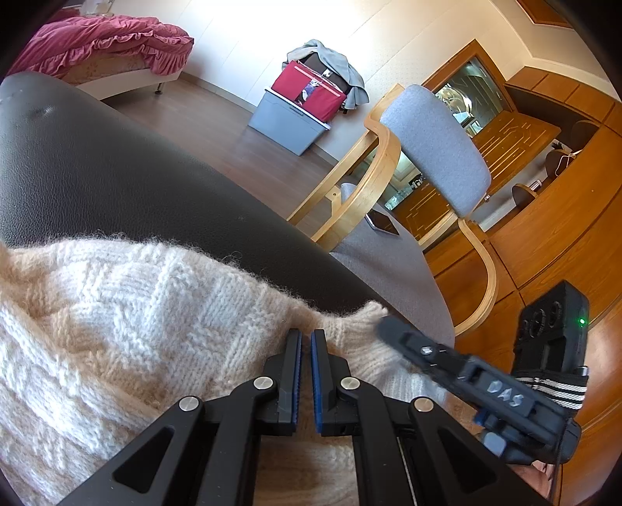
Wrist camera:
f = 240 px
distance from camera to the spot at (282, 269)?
Around 16.4 cm
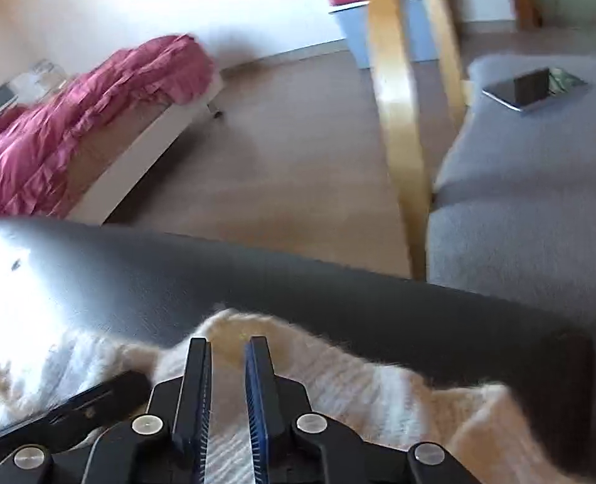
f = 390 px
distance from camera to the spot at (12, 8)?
Around 230.5 cm
